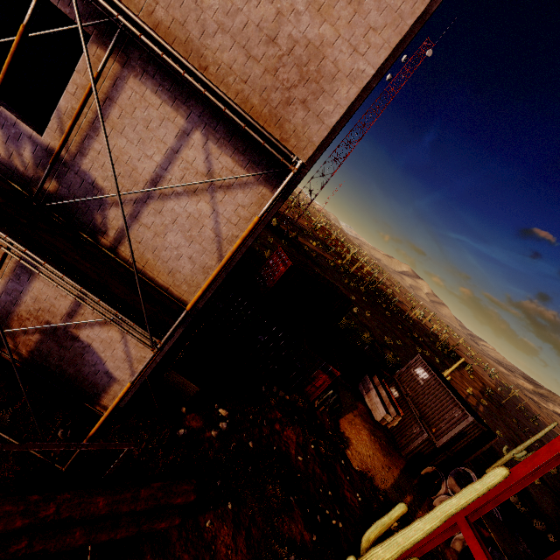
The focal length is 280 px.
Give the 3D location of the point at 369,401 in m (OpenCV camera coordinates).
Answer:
(6.46, 8.73, 20.17)

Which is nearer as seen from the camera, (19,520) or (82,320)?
(19,520)

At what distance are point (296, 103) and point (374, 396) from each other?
785 inches

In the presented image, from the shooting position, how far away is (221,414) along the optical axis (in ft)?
35.3

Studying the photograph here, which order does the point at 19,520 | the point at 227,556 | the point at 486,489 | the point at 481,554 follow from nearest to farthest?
the point at 19,520 < the point at 486,489 < the point at 227,556 < the point at 481,554

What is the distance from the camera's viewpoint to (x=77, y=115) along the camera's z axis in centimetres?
541

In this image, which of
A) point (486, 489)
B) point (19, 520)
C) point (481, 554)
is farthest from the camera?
point (481, 554)

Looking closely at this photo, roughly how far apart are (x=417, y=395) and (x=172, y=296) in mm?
18654

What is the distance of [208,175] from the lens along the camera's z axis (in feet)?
19.3

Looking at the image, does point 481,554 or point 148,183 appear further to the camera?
point 481,554

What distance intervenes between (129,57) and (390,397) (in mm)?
22525

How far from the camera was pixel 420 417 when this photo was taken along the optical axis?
59.6ft

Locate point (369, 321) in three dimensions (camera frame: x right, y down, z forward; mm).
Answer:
(20560, 9528, 64188)

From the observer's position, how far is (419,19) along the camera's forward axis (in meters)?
5.13

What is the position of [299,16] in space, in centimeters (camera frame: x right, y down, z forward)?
(36, -477, 506)

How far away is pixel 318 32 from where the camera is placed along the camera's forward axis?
16.8 feet

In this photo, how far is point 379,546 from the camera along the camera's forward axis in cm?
755

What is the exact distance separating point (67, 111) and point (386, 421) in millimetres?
21383

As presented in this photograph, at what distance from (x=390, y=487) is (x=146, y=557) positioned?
12.4 meters

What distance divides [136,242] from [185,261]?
118 cm

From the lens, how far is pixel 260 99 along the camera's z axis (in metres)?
5.45

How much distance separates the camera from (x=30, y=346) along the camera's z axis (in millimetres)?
7234

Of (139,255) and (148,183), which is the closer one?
(148,183)
